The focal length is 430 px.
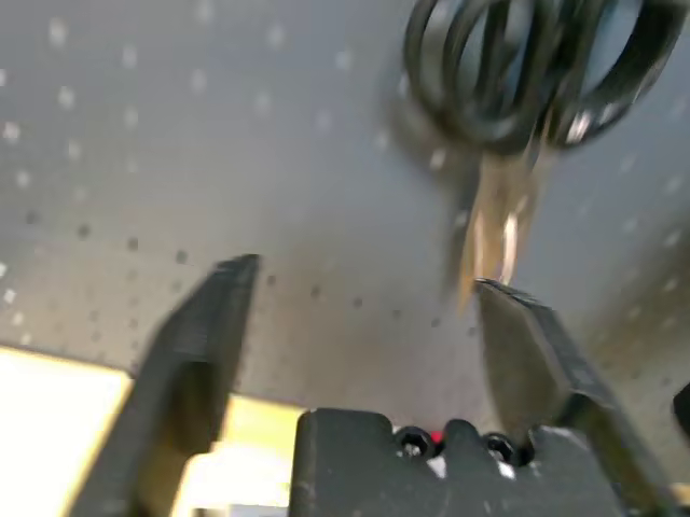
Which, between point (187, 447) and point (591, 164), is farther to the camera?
point (591, 164)

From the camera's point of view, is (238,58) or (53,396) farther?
(53,396)

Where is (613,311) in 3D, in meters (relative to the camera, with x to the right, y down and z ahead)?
(0.156, 0.028, 0.239)

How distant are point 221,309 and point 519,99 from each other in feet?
0.333

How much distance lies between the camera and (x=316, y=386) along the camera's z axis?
301 millimetres

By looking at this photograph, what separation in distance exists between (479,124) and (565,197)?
83 mm

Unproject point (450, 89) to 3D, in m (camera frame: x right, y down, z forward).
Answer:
(0.032, -0.050, 0.122)

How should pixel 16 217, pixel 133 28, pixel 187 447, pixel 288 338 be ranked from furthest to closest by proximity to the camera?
pixel 288 338, pixel 16 217, pixel 133 28, pixel 187 447

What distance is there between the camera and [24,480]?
0.842ft

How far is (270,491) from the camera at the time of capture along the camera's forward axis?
0.929ft

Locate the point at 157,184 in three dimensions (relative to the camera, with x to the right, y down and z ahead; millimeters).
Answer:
(-81, -34, 188)

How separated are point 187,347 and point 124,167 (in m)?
0.133

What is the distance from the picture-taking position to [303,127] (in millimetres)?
167

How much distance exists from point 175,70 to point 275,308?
13.4 cm

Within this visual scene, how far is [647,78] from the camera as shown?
0.367 ft

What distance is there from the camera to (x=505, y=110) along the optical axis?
12.6cm

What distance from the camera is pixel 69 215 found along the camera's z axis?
201 mm

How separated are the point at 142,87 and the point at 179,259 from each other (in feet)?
0.290

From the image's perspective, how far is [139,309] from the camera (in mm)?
248

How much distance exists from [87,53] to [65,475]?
24.8cm

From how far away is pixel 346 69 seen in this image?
15.1 centimetres

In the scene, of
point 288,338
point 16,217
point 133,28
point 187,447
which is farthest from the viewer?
point 288,338

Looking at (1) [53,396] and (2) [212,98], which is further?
(1) [53,396]
